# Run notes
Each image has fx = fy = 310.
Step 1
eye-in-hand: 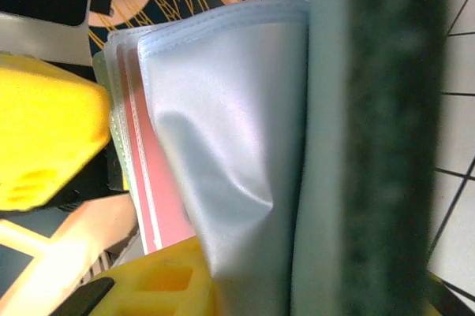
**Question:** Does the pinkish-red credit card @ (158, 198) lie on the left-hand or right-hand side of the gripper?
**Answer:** left

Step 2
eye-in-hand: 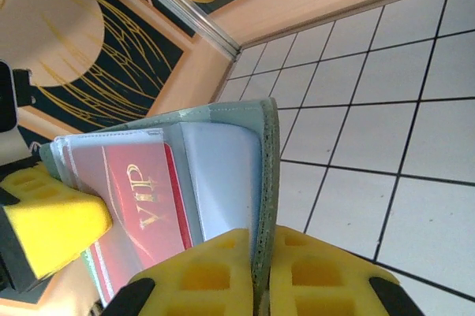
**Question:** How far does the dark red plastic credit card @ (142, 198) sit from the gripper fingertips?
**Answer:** Something like 59 millimeters.

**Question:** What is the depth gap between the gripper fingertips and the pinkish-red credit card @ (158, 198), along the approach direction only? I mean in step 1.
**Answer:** Close to 20 millimeters.

